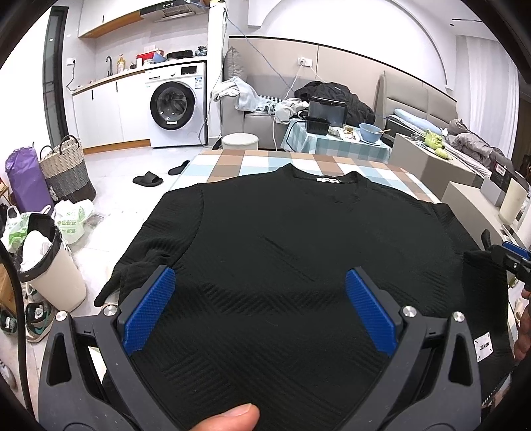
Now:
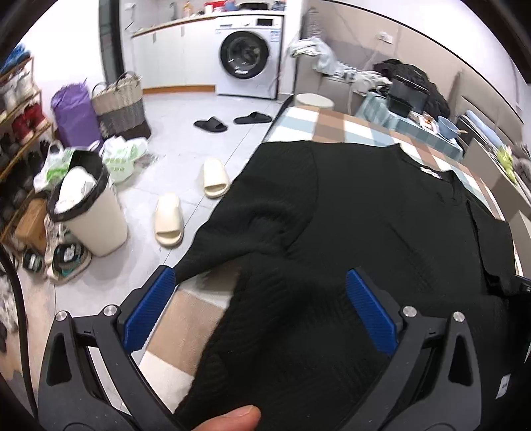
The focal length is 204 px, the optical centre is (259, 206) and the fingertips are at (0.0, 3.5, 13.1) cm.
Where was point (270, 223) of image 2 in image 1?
[157, 251]
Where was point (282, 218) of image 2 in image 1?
[167, 246]
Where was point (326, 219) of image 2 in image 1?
[208, 242]
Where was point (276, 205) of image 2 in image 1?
[166, 238]
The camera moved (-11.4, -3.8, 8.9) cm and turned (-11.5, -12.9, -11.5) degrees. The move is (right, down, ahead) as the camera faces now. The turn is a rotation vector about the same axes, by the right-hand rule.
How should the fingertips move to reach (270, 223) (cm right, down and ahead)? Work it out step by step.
In image 1: (157, 251)
Lens distortion: too large to triangulate
Depth ≈ 26.1 cm
Right of the camera = (x - centre x) * depth / focal length = (270 - 259) * 26.1 / 204 = 1.4 cm
Down from the camera = (y - centre y) * depth / focal length = (223 - 206) * 26.1 / 204 = 2.2 cm
From the fingertips = (right, down, depth) - fingertips = (1.4, 2.2, 26.1) - (0.0, 3.5, 13.1) = (1.4, -1.3, 13.0) cm
If I closed now, would that point be between the fingertips? no
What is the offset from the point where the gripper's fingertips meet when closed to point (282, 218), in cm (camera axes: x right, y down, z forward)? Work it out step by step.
In image 1: (167, 246)
Lens distortion: too large to triangulate
Depth ≈ 27.2 cm
Right of the camera = (x - centre x) * depth / focal length = (282 - 259) * 27.2 / 204 = 3.1 cm
Down from the camera = (y - centre y) * depth / focal length = (218 - 206) * 27.2 / 204 = 1.6 cm
From the fingertips = (right, down, depth) - fingertips = (3.1, 1.6, 27.2) - (0.0, 3.5, 13.1) = (3.1, -1.9, 14.1) cm
If I closed now, would that point be between the fingertips? no
